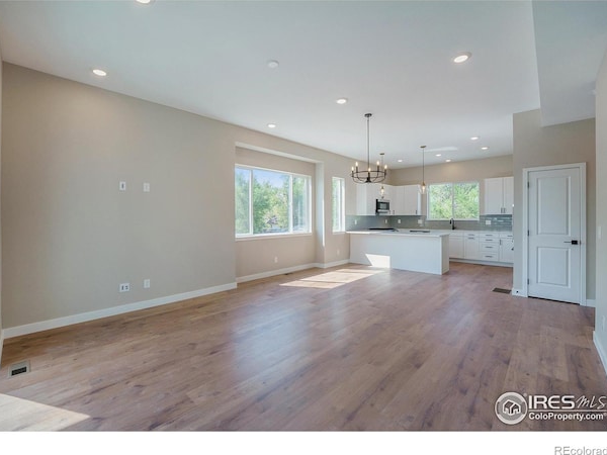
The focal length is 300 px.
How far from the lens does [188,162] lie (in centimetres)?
462

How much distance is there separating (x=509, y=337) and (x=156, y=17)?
459cm

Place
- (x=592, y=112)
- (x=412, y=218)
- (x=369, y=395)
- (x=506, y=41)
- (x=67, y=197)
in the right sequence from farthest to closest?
(x=412, y=218) → (x=592, y=112) → (x=67, y=197) → (x=506, y=41) → (x=369, y=395)

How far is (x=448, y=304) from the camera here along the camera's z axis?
4.44 m

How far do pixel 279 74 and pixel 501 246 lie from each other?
288 inches

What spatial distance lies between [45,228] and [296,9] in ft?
11.5

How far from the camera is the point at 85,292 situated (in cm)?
363

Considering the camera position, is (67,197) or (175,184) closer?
(67,197)

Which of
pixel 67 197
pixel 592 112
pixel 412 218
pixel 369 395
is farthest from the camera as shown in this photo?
pixel 412 218

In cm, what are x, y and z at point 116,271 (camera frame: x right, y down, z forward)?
(-248, 58, 388)

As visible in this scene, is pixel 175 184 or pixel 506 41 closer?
pixel 506 41

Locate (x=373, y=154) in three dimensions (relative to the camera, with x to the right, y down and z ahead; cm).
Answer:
(181, -190, 778)

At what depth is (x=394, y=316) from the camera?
154 inches

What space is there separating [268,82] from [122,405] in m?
3.48

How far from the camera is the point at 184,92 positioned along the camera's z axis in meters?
3.88

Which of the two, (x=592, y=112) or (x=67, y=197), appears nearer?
(x=67, y=197)

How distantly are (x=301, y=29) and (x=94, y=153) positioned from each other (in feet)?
9.63

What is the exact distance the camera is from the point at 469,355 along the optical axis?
2837mm

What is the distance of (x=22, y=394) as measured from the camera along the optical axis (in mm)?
2133

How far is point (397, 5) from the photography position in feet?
7.59

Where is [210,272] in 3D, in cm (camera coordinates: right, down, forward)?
(-156, 76, 497)

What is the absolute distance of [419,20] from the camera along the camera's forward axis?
8.19 ft

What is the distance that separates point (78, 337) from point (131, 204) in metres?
1.72
